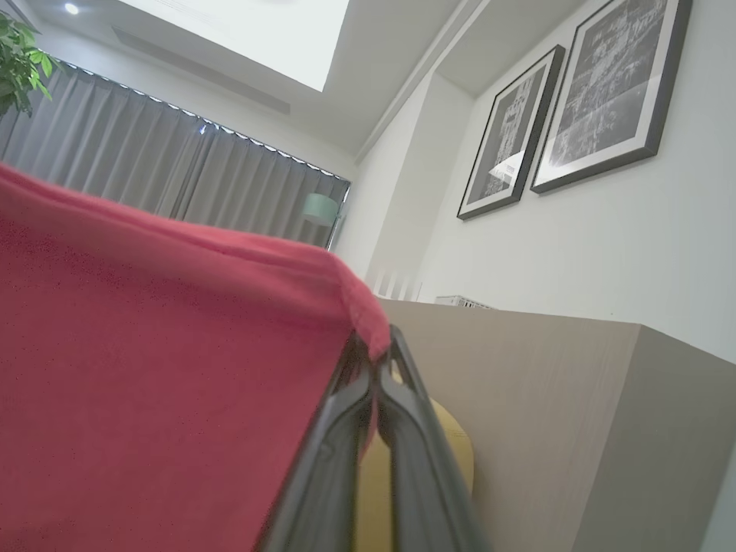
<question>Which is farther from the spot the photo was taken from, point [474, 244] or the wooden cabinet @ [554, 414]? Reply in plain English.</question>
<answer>Of point [474, 244] and the wooden cabinet @ [554, 414], the camera is farther from point [474, 244].</answer>
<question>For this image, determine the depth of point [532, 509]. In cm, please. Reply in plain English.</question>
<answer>In this image, the depth of point [532, 509] is roughly 51.7 centimeters.</answer>
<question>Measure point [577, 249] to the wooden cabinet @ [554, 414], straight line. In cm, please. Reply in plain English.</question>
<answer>The distance of point [577, 249] from the wooden cabinet @ [554, 414] is about 61.1 centimeters.</answer>
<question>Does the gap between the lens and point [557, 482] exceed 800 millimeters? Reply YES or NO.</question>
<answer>NO.</answer>
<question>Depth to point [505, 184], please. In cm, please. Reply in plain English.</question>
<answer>Along the camera's viewing axis, point [505, 184] is 143.7 centimeters out.</answer>
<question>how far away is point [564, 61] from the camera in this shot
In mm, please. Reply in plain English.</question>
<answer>Seen from the camera, point [564, 61] lies at a depth of 1409 millimeters.</answer>
